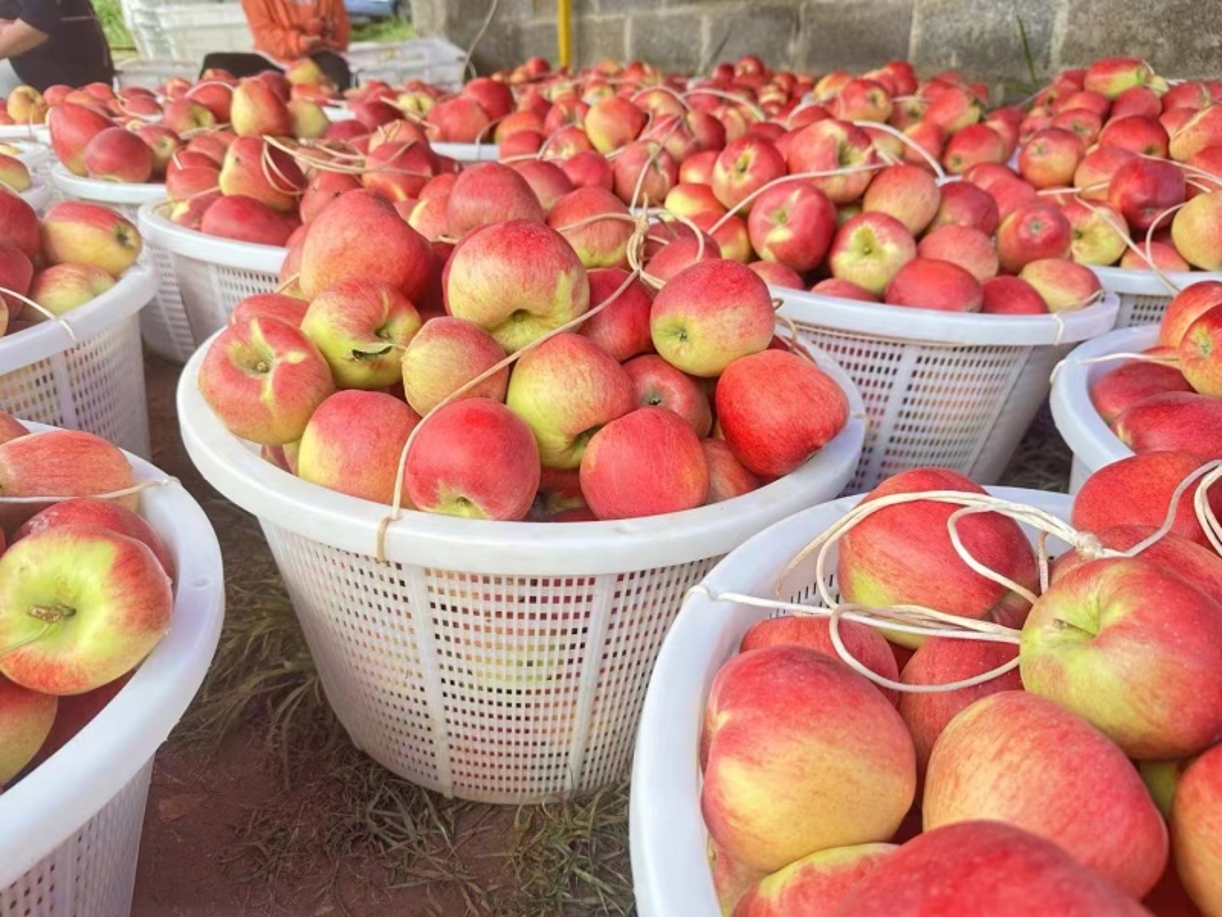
how far is the apple pile at (543, 407) from the white plastic basket at (491, 613) in real life
[mm] about 133 mm
How far back from the lens is the apple pile at (543, 407) in mm? about 769 mm
Would you say the white plastic basket at (491, 613) is behind the point at (188, 616), depth-wise, from the camera's view? (Y/N) Y
depth of the plastic basket rim at (483, 534) relative to the point at (677, 725), how much more
[mm] about 122 mm
